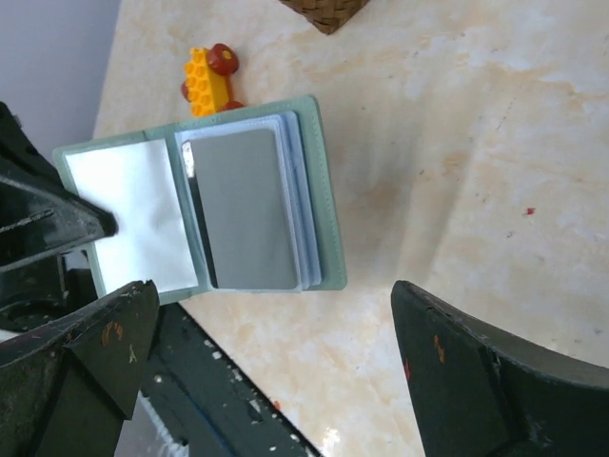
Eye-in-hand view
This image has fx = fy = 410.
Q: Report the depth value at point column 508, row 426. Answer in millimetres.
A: 75
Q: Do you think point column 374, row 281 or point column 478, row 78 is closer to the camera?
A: point column 478, row 78
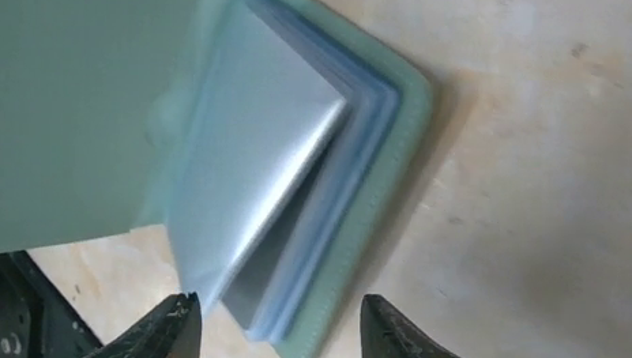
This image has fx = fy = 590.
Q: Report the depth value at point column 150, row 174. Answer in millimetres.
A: 200
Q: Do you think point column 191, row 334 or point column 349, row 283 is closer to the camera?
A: point column 191, row 334
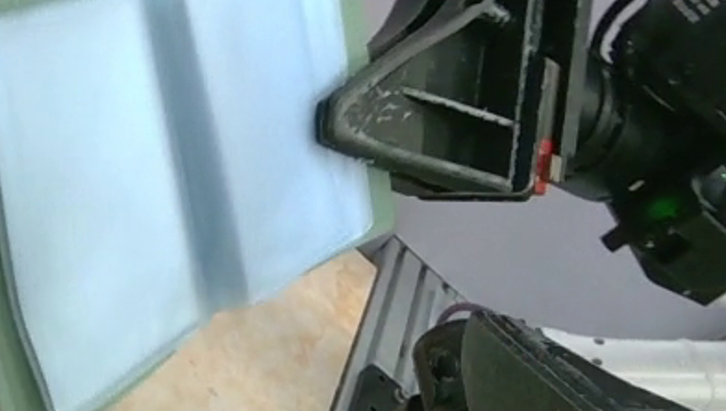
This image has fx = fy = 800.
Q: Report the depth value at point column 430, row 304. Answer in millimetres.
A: 807
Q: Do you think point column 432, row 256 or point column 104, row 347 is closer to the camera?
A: point column 104, row 347
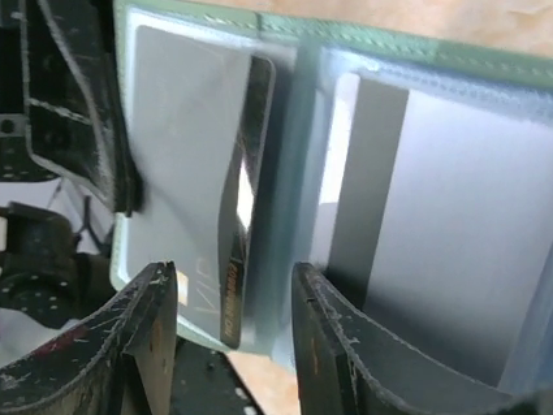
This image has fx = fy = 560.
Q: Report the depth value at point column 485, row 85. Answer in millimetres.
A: 109
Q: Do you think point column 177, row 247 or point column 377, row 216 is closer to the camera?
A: point column 377, row 216
